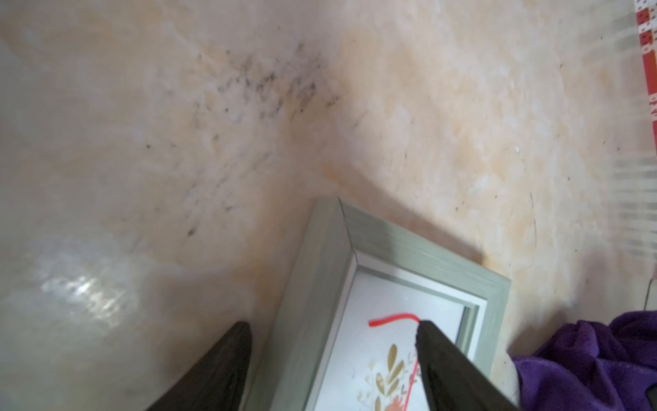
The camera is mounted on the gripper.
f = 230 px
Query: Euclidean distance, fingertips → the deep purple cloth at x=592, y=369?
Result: 25.4 cm
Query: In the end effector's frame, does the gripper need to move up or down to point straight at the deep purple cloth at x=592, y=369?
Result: down
